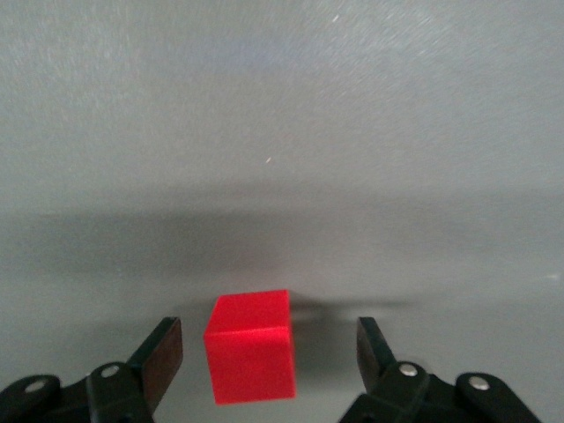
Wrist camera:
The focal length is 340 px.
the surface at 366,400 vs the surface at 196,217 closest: surface at 366,400
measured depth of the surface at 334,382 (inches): 7.0
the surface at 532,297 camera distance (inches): 6.7
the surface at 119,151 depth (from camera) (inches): 6.1
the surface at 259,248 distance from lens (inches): 6.5
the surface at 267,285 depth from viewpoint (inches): 6.6
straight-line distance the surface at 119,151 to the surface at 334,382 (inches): 6.2
